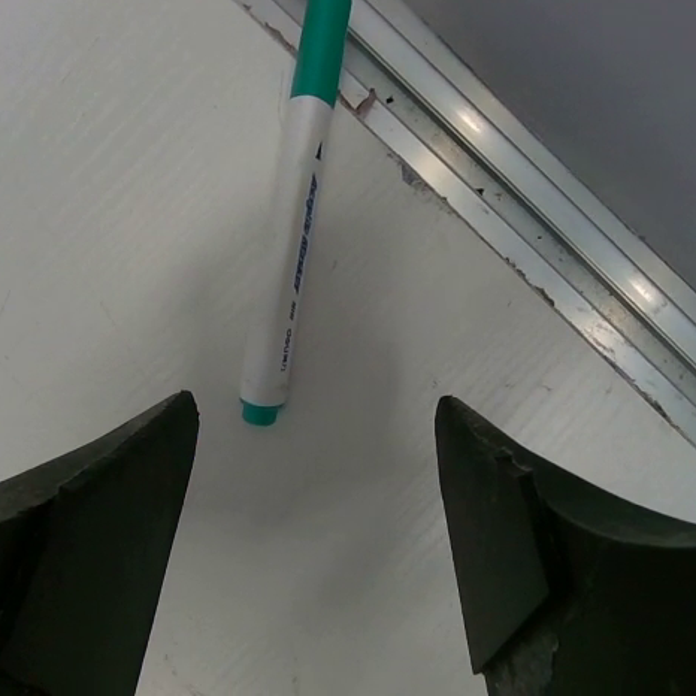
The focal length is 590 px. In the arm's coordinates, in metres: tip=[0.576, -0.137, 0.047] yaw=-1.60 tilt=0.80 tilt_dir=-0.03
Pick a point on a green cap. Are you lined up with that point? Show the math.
Green cap: at (320, 5)
Spot straight below the gripper: (319, 392)
Offset right in the picture: about 0.000 m
Offset up in the picture: about 0.107 m
Picture right, in the arm's axes = (cos(yaw), sin(yaw)) = (cos(-1.60), sin(-1.60)) = (-0.029, -1.000)
Picture up, in the arm's axes = (-sin(yaw), cos(yaw)) = (1.000, -0.029)
Move = offset right * picture right + offset up * picture up = 0.000 * (-0.029, -1.000) + 0.107 * (1.000, -0.029) = (0.107, -0.003) m
Target = tip + move = (0.576, -0.137) + (0.107, -0.003) = (0.683, -0.140) m
Distance to move = sqrt(0.107^2 + (-0.003)^2) = 0.107 m
Lined up (within 0.02 m)? 0.107 >= 0.02, so no
